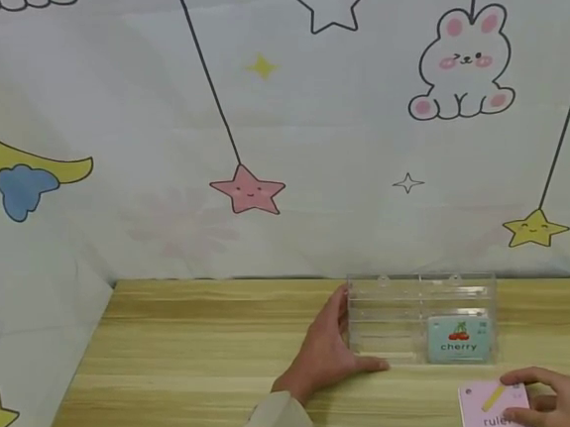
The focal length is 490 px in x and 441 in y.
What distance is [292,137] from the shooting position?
0.598m

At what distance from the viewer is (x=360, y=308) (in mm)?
690

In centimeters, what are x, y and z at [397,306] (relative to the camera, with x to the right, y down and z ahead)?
(16.1, 14.7, 67.8)

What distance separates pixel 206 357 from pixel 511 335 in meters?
0.434

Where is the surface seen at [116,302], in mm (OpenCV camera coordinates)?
(-272, 160, 811)

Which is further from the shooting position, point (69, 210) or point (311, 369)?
point (69, 210)

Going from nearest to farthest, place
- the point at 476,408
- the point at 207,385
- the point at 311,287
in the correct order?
the point at 476,408 → the point at 207,385 → the point at 311,287

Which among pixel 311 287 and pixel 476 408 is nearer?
pixel 476 408

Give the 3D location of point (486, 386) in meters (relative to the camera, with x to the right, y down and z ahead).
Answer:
(0.262, 0.250, 0.611)

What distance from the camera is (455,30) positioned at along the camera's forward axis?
0.474m

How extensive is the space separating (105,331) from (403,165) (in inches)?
20.90

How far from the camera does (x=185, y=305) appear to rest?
783 millimetres

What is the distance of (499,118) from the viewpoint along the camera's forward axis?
54.9 cm

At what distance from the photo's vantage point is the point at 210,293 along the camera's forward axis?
2.608ft

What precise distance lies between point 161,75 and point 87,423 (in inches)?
20.02

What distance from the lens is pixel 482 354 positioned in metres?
0.628

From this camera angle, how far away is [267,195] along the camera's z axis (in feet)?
2.204

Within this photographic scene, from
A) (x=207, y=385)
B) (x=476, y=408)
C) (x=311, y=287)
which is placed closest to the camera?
(x=476, y=408)

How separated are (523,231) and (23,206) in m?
0.686

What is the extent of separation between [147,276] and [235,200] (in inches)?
9.99

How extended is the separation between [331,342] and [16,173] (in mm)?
474

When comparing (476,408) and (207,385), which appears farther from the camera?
(207,385)

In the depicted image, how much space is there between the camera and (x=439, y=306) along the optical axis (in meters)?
0.678
